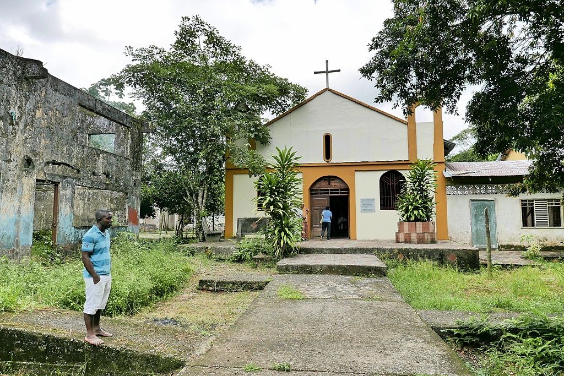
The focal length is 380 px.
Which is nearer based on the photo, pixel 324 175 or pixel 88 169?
pixel 88 169

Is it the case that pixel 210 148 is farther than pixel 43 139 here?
Yes

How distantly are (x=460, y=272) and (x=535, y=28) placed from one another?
5.04m

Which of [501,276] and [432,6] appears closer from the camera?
[432,6]

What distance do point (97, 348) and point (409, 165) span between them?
11386 millimetres

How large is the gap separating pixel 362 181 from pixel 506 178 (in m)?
4.94

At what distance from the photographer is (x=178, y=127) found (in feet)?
39.0

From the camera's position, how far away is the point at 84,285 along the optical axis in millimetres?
5164

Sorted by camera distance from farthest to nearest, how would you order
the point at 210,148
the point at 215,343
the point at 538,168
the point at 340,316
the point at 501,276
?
the point at 210,148
the point at 501,276
the point at 538,168
the point at 340,316
the point at 215,343

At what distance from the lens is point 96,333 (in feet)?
11.3

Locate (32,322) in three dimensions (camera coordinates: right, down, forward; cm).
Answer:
(-257, 139, 388)

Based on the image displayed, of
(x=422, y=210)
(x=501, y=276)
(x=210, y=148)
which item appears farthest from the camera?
(x=210, y=148)

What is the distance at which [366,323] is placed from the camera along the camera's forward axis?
3.60m

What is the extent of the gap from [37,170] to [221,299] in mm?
5297

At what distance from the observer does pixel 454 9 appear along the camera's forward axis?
20.0ft

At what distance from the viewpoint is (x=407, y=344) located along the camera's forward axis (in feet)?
9.97

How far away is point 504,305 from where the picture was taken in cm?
488

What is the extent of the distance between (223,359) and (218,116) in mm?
10146

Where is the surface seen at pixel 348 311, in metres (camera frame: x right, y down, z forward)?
(0.72, 1.33, 4.04)

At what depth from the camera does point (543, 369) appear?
294cm

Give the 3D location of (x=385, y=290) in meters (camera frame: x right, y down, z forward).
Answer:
(1.41, 1.39, 5.09)

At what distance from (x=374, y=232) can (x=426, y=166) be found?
3906 millimetres

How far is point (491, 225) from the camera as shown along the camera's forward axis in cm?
1323
